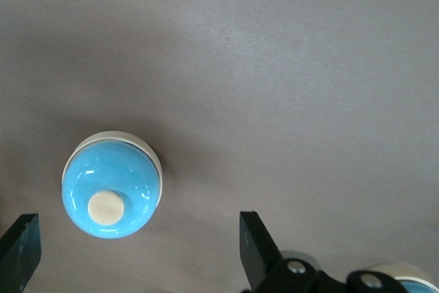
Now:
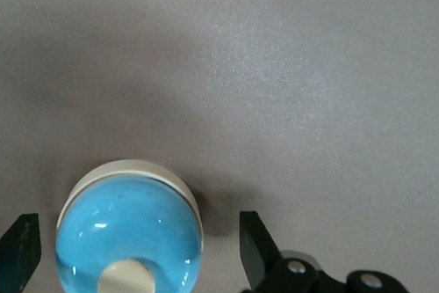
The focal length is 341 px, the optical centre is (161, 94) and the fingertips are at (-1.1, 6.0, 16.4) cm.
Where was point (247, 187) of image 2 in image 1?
[203, 145]
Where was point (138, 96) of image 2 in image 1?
[124, 78]
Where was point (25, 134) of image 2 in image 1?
[40, 113]
